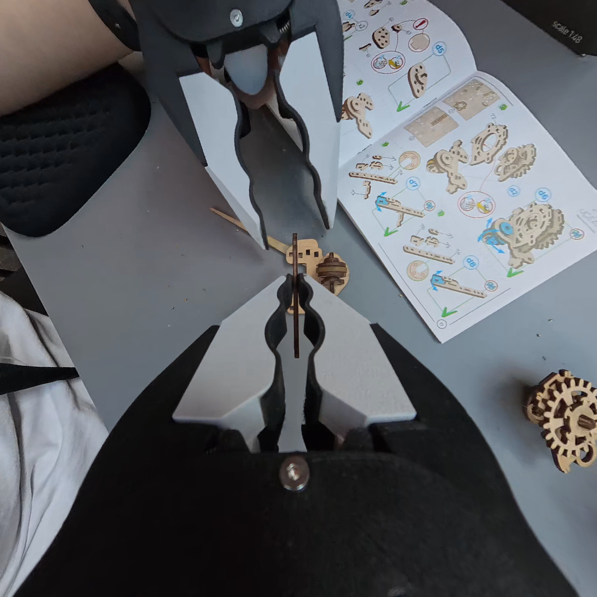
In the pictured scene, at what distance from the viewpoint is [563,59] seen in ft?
0.590

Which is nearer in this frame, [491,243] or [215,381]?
[215,381]

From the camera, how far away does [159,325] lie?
212 millimetres

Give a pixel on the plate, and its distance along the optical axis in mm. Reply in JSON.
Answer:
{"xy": [307, 255], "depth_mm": 191}

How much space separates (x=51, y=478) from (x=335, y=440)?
0.252m

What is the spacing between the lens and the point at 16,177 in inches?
9.19

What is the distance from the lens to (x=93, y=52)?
20.0cm

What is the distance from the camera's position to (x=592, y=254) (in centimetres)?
16.2

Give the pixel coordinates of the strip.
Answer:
(295,300)

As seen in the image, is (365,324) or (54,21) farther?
(54,21)

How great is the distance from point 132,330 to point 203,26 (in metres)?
0.208

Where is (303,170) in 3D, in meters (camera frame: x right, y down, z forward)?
(0.004, -0.105, 0.205)

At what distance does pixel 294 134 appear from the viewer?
0.663 ft

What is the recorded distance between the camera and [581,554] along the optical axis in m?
0.145

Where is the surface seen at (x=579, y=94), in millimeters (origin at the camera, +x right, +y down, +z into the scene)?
(196, -143, 175)

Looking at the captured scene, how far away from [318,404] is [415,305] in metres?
0.133

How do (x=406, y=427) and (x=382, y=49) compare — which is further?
(x=382, y=49)

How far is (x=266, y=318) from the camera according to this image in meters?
0.098
